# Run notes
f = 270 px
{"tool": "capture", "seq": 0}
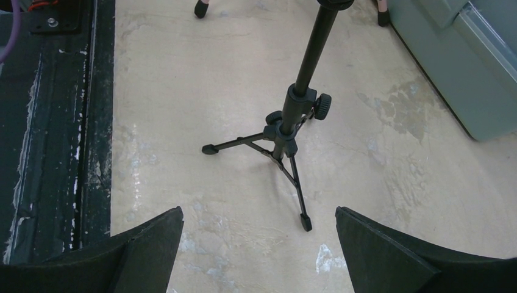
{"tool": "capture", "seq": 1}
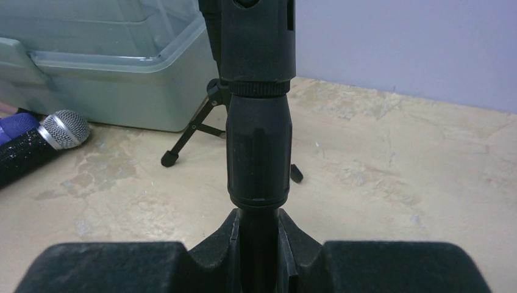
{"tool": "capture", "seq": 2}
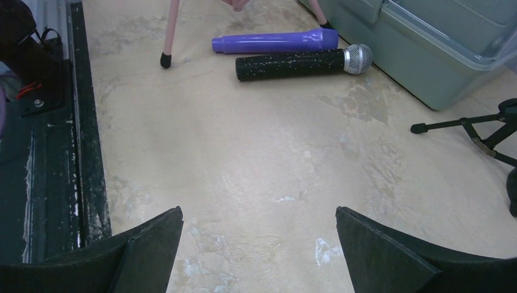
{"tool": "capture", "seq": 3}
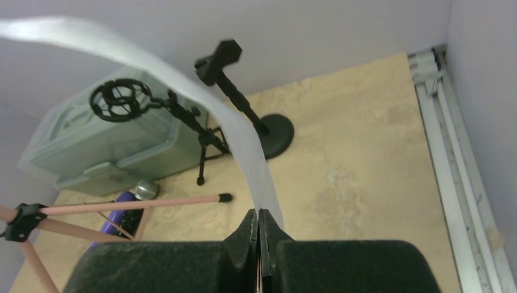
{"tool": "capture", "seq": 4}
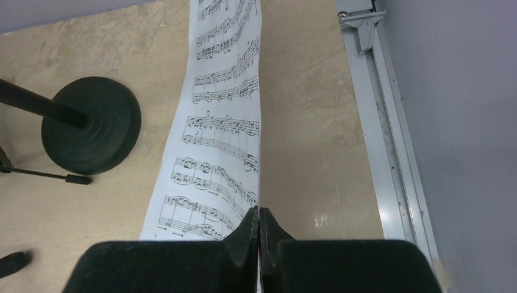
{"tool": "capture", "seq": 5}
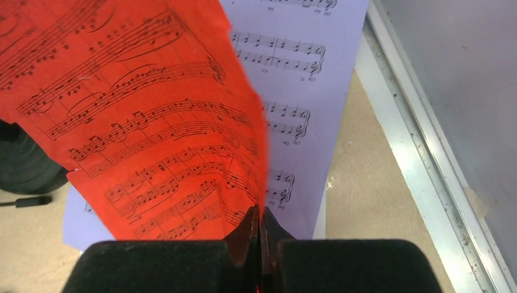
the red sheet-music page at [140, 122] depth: 18.1 cm
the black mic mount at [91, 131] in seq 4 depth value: 27.3 cm
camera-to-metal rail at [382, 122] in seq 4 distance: 27.3 cm
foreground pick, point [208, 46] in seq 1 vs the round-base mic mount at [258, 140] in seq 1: The round-base mic mount at [258, 140] in seq 1
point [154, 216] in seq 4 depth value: 26.9 cm
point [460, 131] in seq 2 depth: 40.6 cm
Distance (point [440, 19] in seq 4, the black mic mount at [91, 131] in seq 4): 34.5 cm
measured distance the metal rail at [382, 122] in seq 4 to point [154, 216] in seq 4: 25.2 cm
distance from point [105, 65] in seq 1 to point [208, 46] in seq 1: 13.5 cm
